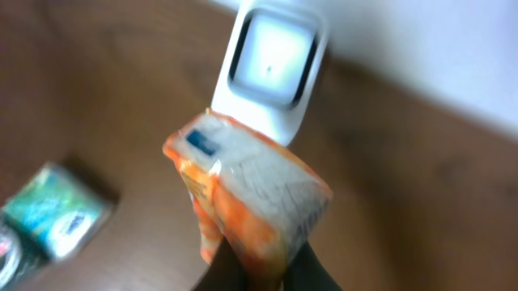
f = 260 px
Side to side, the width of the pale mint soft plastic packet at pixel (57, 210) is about 7.6 cm.
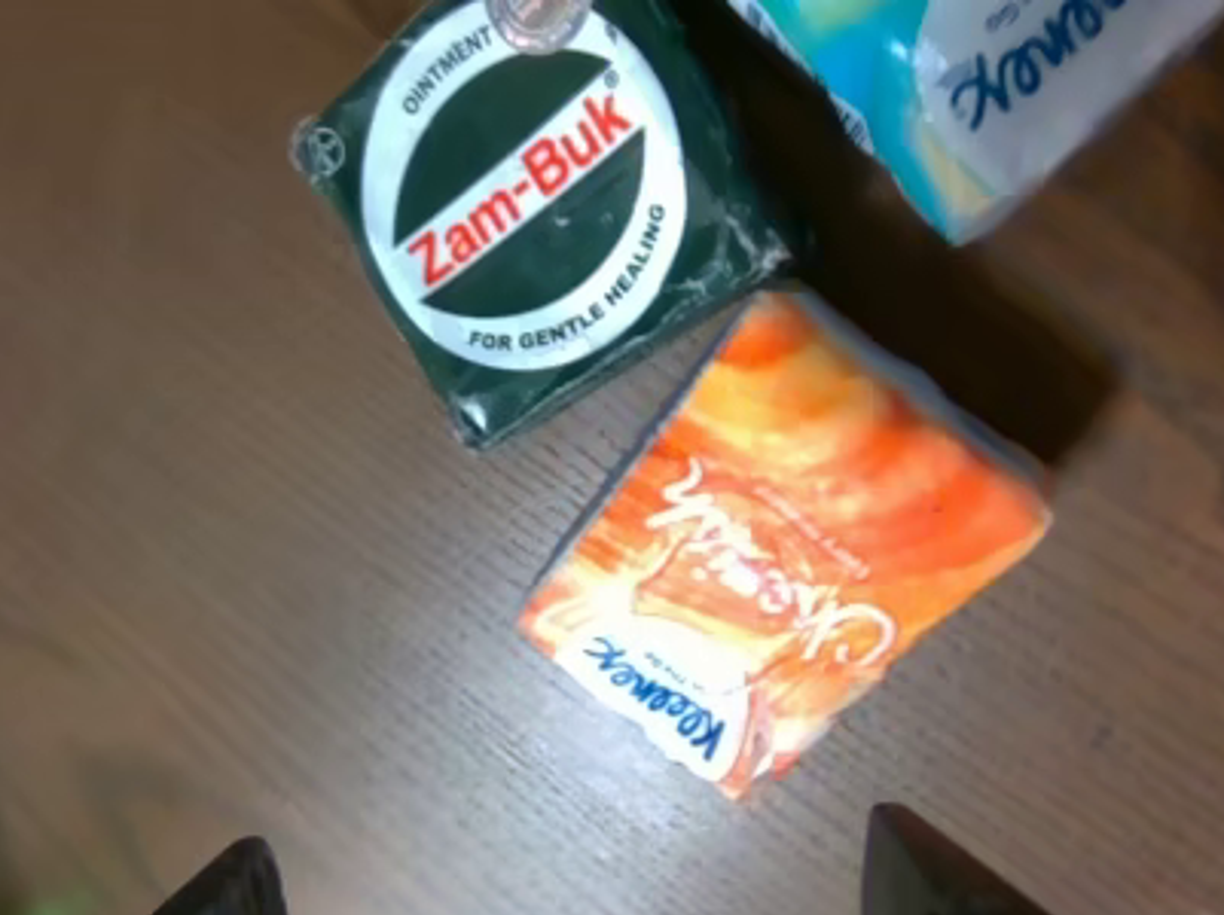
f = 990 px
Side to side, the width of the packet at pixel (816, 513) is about 5.0 cm.
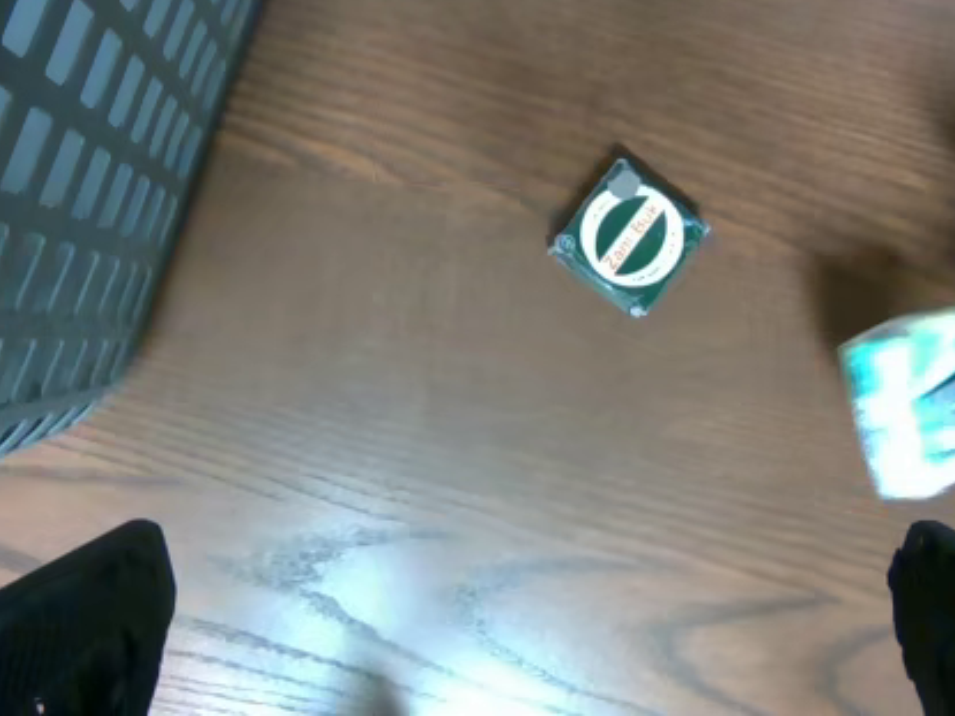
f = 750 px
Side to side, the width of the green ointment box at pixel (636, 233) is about 6.5 cm.
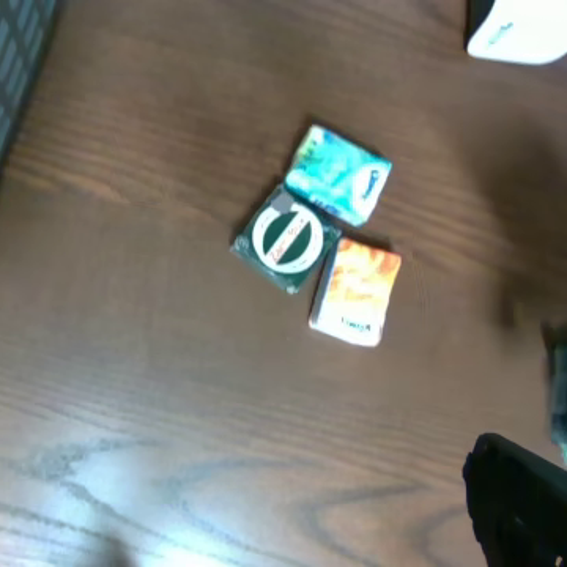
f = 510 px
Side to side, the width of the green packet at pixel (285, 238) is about 6.3 cm.
